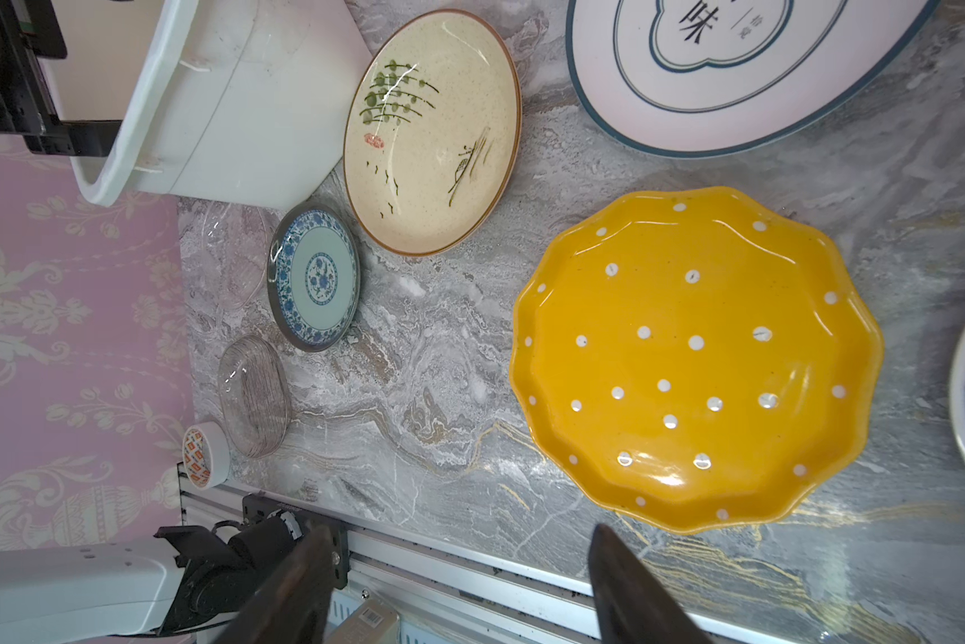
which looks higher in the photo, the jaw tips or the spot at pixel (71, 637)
The jaw tips
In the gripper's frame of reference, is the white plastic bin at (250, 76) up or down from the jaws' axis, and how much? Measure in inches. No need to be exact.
Up by 5in
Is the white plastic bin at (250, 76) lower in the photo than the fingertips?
No
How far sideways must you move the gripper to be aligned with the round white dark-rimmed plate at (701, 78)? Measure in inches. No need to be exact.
Right by 6in
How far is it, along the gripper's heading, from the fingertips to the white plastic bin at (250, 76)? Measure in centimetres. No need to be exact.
Roughly 27cm
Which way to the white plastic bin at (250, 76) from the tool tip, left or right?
Left
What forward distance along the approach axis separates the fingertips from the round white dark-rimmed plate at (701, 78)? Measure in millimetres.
Roughly 208mm
